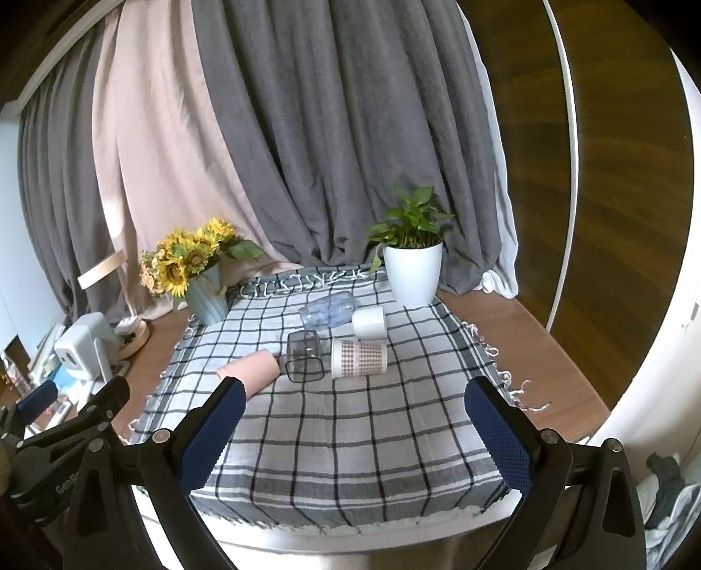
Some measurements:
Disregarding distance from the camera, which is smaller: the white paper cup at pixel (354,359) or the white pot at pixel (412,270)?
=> The white paper cup
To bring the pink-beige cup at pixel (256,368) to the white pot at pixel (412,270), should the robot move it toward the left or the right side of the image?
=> Right
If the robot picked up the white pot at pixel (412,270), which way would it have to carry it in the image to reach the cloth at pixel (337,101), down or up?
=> Up
